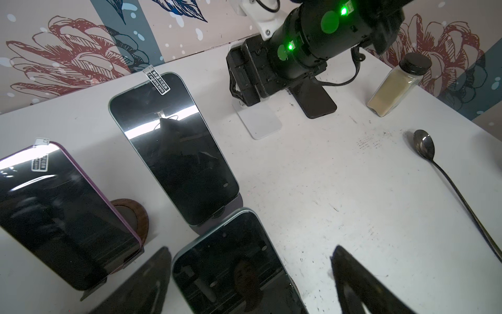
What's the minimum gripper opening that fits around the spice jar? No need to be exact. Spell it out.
five centimetres

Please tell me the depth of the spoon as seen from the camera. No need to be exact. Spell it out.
thirty-two centimetres

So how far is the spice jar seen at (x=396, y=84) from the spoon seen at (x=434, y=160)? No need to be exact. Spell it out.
fifteen centimetres

